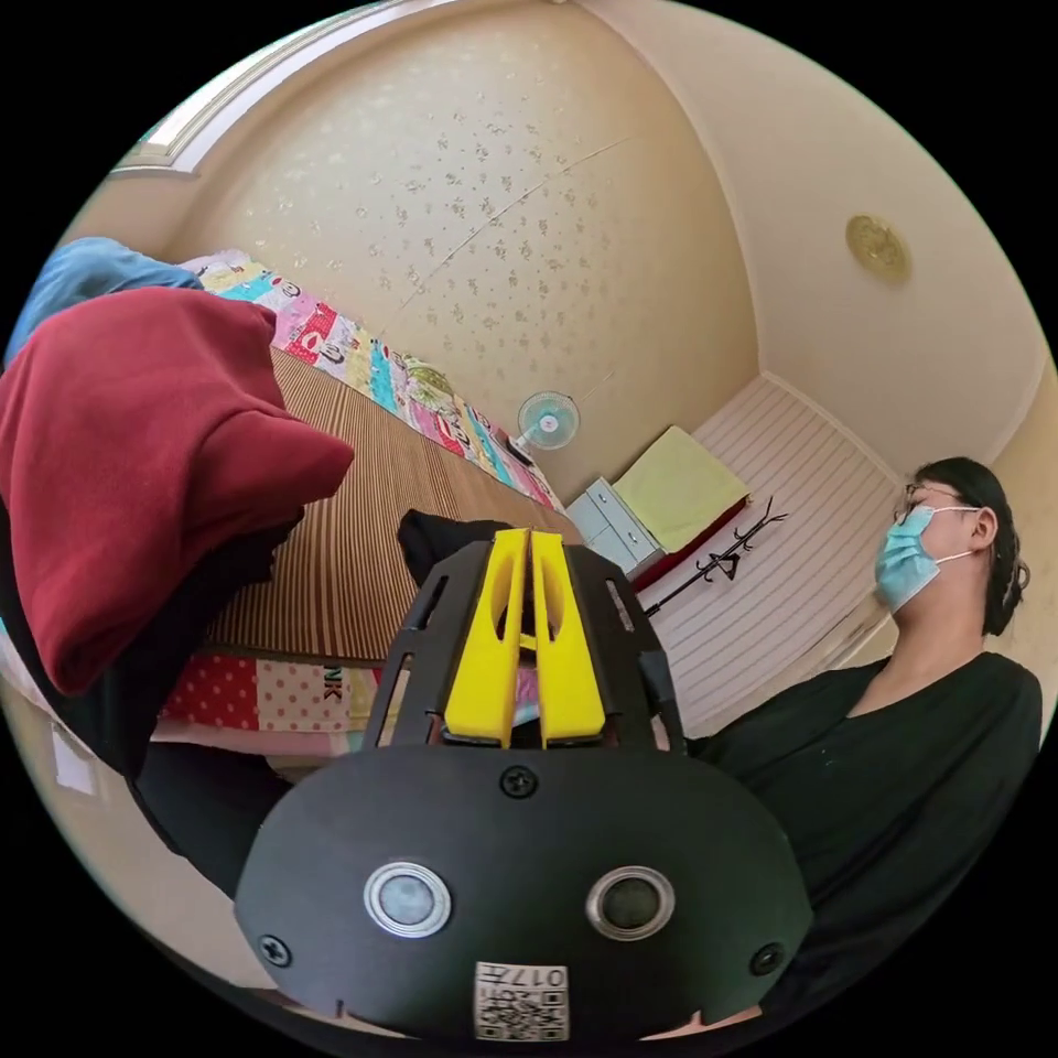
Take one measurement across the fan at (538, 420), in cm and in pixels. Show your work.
Actual span ≈ 39.3 cm
Endpoints: (528, 399), (553, 448)
Apparent span = √((553 − 528)² + (448 − 399)²) = 55 px
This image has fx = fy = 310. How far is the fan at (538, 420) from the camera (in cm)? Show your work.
Depth = focal length × actual span ÷ apparent span = 310 × 39.3 ÷ 55 = 221.5 cm
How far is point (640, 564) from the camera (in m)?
2.848
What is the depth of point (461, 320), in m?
1.623
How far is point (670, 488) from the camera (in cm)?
293.3
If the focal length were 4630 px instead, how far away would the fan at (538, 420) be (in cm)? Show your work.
Depth = focal length × actual span ÷ apparent span = 4630 × 39.3 ÷ 55 = 3308.3 cm
